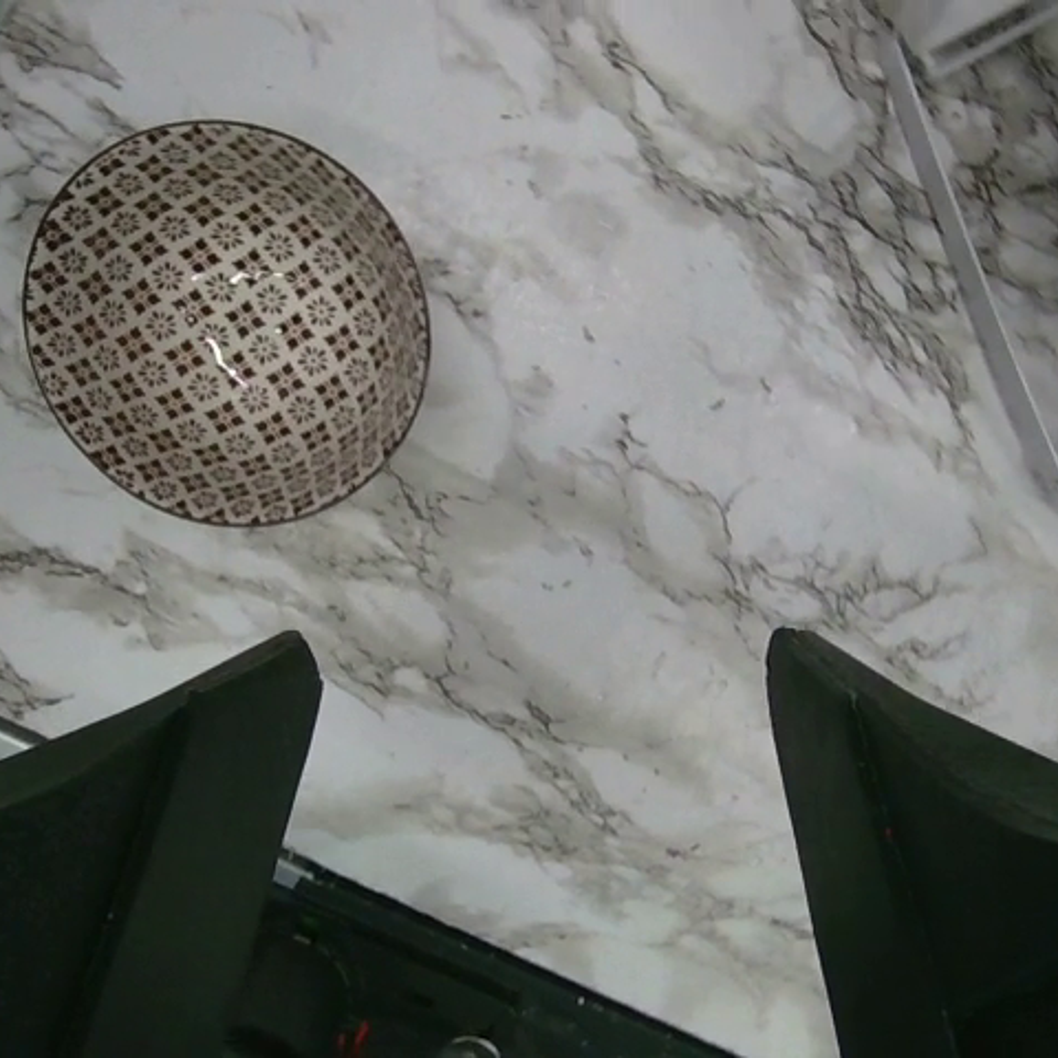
The brown-patterned bowl width?
Options: 212 mm | 114 mm | 396 mm

114 mm

Checking: how far is the brown-patterned bowl from my camera right now?
Options: 191 mm | 294 mm

294 mm

